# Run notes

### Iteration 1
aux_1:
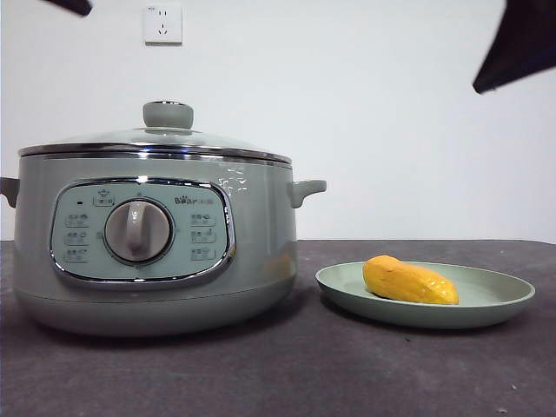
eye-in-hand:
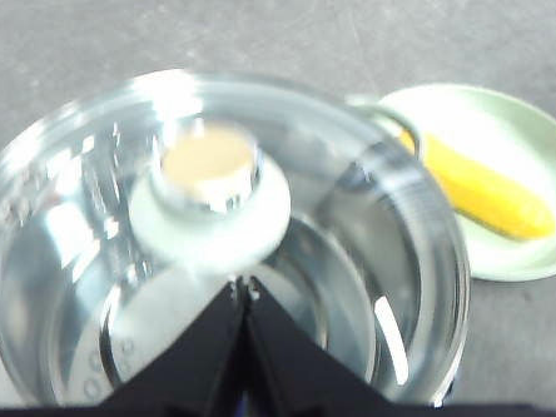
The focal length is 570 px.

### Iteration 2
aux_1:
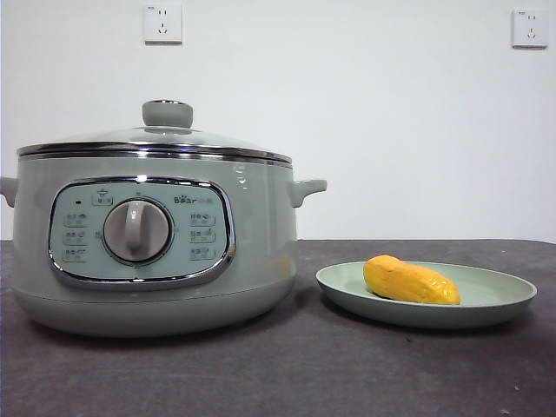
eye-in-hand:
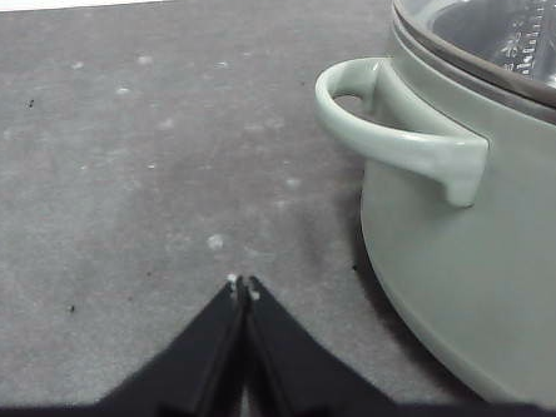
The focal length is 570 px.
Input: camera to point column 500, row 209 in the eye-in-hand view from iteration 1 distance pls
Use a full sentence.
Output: The range from the camera to point column 500, row 209 in the eye-in-hand view from iteration 1 is 44.3 centimeters.
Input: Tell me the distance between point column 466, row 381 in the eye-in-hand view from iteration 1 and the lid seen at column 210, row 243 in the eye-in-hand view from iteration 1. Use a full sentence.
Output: From point column 466, row 381 in the eye-in-hand view from iteration 1 to the lid seen at column 210, row 243 in the eye-in-hand view from iteration 1 it is 23.8 centimeters.
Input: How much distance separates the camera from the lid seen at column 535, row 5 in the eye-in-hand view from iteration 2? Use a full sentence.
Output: The depth of the lid seen at column 535, row 5 in the eye-in-hand view from iteration 2 is 30.8 centimeters.
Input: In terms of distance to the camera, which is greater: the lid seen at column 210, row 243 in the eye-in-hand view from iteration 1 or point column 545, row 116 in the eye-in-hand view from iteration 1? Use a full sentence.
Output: Between the lid seen at column 210, row 243 in the eye-in-hand view from iteration 1 and point column 545, row 116 in the eye-in-hand view from iteration 1, the more distant from the lens is point column 545, row 116 in the eye-in-hand view from iteration 1.
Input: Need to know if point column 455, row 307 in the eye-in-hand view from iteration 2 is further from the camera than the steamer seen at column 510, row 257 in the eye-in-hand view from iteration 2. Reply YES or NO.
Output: YES.
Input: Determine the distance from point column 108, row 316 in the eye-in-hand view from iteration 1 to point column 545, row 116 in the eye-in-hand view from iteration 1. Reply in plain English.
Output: Straight-line distance, point column 108, row 316 in the eye-in-hand view from iteration 1 to point column 545, row 116 in the eye-in-hand view from iteration 1: 40.2 centimeters.
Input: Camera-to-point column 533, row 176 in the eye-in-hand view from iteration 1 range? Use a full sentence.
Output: The distance from the camera to point column 533, row 176 in the eye-in-hand view from iteration 1 is 48.6 centimeters.
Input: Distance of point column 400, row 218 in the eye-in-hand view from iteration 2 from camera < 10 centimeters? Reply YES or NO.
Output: NO.
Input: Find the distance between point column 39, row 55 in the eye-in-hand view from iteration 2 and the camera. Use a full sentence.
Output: The distance from the camera to point column 39, row 55 in the eye-in-hand view from iteration 2 is 57.1 centimeters.
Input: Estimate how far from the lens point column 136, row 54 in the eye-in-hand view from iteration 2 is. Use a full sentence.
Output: Along the camera's viewing axis, point column 136, row 54 in the eye-in-hand view from iteration 2 is 56.8 centimeters out.
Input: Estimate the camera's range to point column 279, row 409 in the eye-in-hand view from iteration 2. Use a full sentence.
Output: In camera coordinates, point column 279, row 409 in the eye-in-hand view from iteration 2 has a depth of 8.3 centimeters.
